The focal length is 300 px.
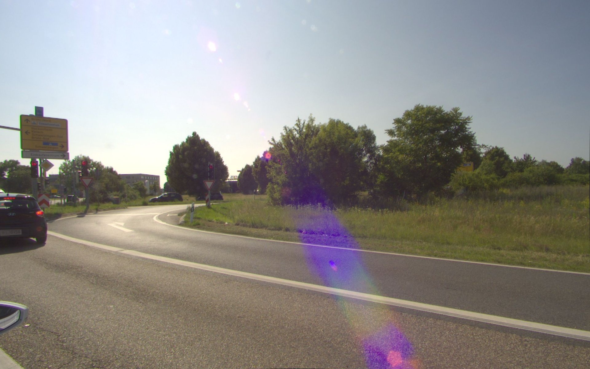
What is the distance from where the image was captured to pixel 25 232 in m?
8.61

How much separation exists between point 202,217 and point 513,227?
13.9m

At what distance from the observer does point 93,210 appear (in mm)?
21078

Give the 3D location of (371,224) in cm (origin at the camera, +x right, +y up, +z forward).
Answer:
(290, -126, 1159)

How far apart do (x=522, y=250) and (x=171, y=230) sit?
11.9 meters

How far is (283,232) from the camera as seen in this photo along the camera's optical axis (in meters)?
11.6

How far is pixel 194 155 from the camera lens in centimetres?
4614

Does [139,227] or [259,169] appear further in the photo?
[259,169]

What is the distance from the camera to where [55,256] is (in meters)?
7.07

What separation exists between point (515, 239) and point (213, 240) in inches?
361

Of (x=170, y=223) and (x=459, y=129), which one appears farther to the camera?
(x=459, y=129)

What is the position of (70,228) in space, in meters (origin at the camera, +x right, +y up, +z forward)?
(-9.26, -1.52, 12.42)

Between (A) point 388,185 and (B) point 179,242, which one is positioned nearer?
(B) point 179,242

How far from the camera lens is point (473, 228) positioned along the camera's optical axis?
10931 millimetres

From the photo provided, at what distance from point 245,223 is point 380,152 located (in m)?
22.8

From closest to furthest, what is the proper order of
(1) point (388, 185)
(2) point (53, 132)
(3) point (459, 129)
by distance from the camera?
1. (2) point (53, 132)
2. (1) point (388, 185)
3. (3) point (459, 129)

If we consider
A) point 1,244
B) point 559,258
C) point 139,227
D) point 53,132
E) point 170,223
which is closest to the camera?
point 559,258

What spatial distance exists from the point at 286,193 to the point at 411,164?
14017 millimetres

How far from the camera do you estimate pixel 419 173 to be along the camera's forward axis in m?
28.0

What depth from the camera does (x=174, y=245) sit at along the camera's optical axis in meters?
8.72

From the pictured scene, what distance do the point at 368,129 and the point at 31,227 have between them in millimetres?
27860

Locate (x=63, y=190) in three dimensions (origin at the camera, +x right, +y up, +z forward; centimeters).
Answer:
(-4521, 2, 5871)

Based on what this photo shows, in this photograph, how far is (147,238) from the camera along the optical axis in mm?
10053
